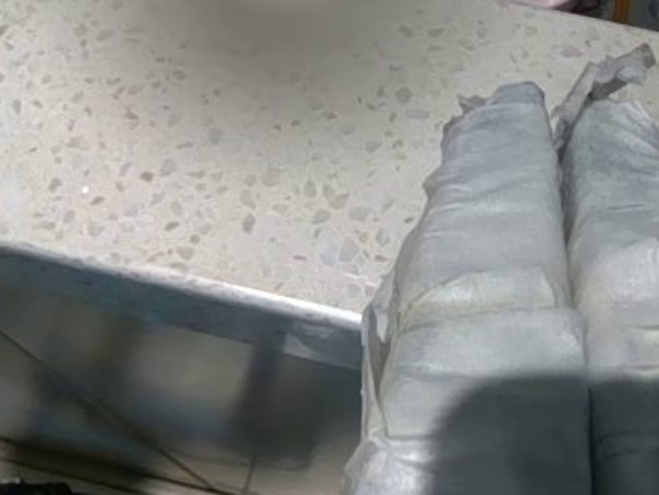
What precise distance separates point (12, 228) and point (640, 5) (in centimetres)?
36.9

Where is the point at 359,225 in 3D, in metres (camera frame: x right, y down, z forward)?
(0.008, -0.005, 0.232)

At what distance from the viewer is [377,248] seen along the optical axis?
9.09 inches

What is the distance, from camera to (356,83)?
0.25m

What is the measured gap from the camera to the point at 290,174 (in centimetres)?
23.9

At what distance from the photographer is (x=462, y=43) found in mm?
250

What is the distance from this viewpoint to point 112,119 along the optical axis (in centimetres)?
25.1

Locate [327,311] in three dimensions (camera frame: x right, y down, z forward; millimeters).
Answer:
(0, 14, 226)

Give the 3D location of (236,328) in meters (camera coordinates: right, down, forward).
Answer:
(-0.022, 0.020, 0.249)

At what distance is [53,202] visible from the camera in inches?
9.60

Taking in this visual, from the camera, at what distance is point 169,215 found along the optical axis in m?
0.24

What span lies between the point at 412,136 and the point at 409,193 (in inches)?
0.57

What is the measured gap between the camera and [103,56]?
0.26 metres

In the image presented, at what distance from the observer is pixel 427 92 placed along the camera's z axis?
0.802 feet
